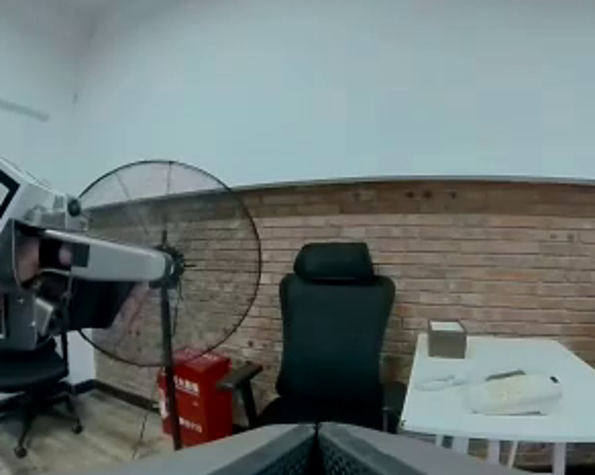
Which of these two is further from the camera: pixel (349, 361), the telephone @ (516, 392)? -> Pixel (349, 361).
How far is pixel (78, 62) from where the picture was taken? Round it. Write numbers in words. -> Two hundred twenty-eight centimetres.
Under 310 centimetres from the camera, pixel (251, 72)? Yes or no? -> Yes.
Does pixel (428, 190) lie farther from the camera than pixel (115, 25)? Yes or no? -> No.
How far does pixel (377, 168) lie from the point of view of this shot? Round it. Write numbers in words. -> One hundred thirty-three centimetres.
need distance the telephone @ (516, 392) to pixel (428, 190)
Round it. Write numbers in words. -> One hundred centimetres.
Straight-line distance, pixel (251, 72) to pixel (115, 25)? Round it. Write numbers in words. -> One hundred seventy-one centimetres.
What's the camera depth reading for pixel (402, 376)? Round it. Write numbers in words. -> One hundred thirty-three centimetres.
